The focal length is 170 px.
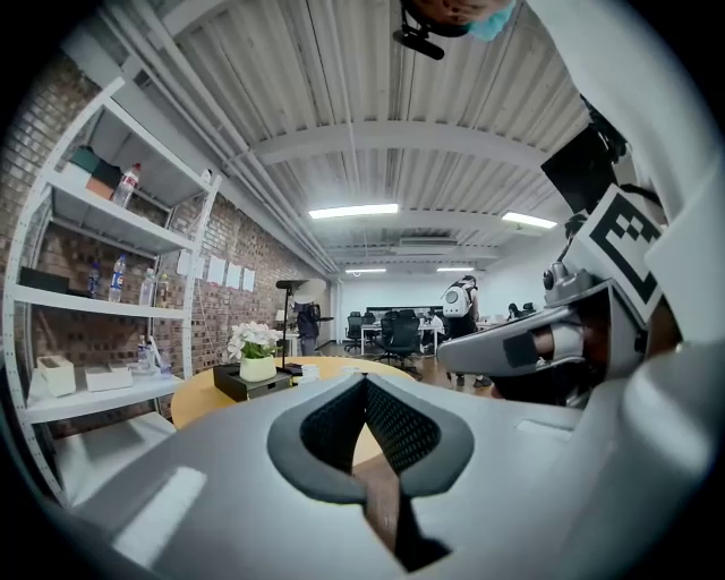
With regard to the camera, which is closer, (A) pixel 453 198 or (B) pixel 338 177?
(B) pixel 338 177

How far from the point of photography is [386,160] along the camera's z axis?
187.5 centimetres

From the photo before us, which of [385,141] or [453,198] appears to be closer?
[385,141]

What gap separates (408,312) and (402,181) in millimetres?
2238

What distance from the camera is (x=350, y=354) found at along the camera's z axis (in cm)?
430.8

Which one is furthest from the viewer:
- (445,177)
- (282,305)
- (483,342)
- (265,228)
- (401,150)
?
(282,305)

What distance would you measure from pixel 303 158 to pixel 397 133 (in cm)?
120.9

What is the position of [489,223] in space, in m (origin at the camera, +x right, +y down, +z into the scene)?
(2.579, -1.287, 2.808)

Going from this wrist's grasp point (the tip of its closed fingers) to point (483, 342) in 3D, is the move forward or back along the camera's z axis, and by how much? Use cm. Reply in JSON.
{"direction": "back", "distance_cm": 2.7}

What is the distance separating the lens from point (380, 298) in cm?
510.9

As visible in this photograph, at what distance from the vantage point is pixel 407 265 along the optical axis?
5151 millimetres

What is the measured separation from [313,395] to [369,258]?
4.685 metres

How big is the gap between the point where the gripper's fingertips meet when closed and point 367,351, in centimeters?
466.1

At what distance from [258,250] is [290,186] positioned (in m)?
1.103

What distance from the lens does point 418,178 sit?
84.68 inches

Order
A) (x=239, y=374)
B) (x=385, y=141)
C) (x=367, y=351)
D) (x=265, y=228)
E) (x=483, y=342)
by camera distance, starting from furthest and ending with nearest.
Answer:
(x=367, y=351) > (x=265, y=228) > (x=385, y=141) > (x=239, y=374) > (x=483, y=342)

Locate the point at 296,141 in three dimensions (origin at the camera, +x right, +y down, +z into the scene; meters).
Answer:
(-0.661, -1.510, 1.362)

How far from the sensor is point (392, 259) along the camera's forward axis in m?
4.901

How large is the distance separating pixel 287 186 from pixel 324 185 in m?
0.587

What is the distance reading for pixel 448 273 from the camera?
4.995 metres

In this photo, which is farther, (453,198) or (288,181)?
(453,198)

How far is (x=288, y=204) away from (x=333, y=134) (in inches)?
46.25

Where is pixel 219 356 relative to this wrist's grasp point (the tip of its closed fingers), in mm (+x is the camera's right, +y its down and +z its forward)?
(-1564, 700, 1371)

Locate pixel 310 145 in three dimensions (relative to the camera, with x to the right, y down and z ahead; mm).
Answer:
(-491, -1410, 1358)

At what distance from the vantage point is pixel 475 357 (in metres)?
0.085

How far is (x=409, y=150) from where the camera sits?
1681 mm

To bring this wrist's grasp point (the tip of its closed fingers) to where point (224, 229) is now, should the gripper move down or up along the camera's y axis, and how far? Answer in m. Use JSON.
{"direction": "up", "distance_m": 0.735}
